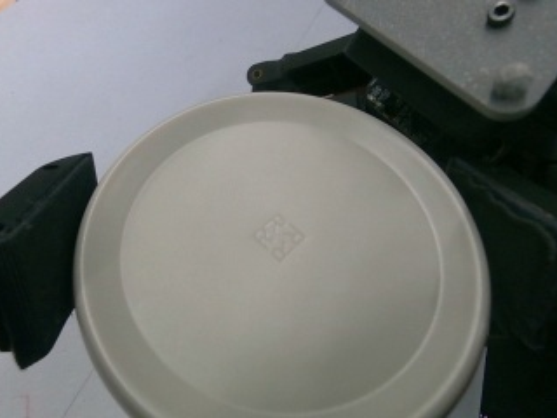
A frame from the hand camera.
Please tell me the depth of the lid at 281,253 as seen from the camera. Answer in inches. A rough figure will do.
3 inches
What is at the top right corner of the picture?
It is a grey plate-like part with a rounded corner and a metal screw or bolt in it.
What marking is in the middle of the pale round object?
A small diamond-shaped pattern.
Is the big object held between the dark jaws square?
No, it's round.
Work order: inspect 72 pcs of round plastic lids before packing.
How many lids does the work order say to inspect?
The work order says to inspect 72 pcs.
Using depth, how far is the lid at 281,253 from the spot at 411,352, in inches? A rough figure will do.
1 inch
